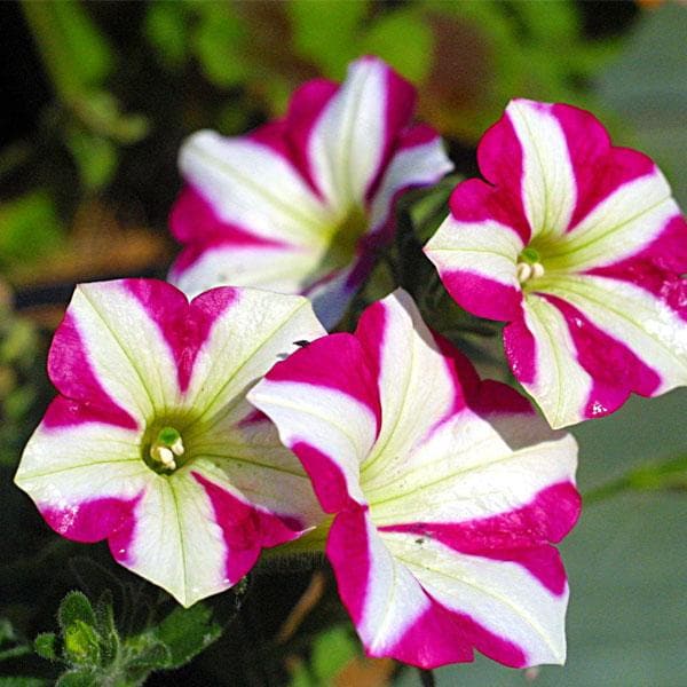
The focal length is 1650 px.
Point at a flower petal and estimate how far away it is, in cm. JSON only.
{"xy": [466, 474], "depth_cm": 25.2}
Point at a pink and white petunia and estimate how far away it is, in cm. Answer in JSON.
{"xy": [431, 494], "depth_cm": 25.1}
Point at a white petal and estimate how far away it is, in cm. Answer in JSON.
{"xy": [252, 188], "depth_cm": 31.8}
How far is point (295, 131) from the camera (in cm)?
32.1
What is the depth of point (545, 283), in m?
0.265
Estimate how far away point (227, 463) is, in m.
0.245
